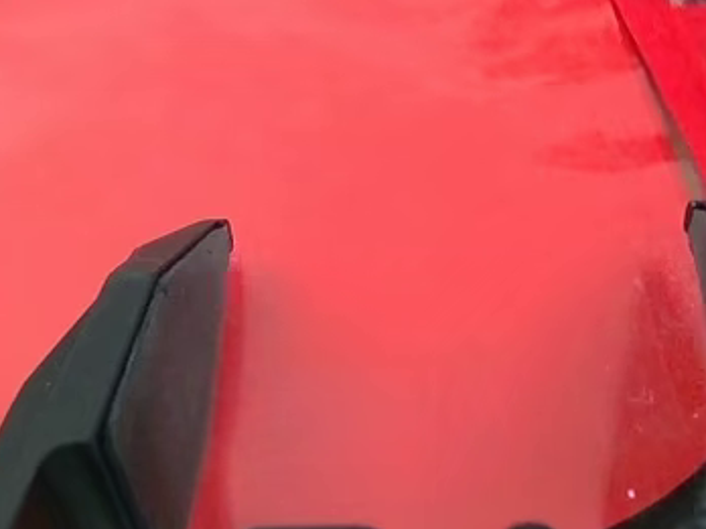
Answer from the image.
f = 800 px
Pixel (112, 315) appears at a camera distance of 0.096 m.
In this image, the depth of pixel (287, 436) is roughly 0.129 m.
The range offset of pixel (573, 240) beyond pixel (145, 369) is 0.053 m.
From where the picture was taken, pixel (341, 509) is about 0.123 m away.
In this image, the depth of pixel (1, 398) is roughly 0.128 m.
